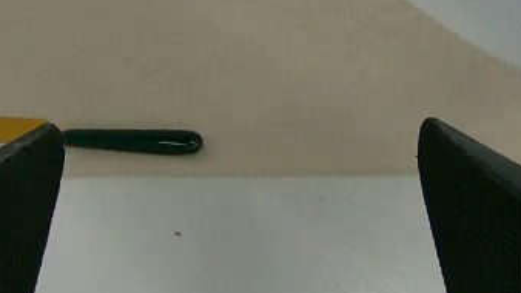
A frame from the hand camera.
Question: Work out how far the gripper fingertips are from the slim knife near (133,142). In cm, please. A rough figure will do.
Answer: 21 centimetres

